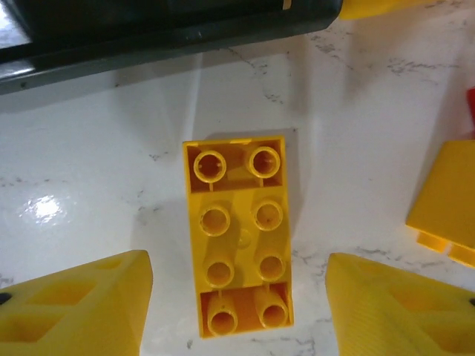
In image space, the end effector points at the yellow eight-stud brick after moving up.
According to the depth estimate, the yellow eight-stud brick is 3.5 in from the camera.
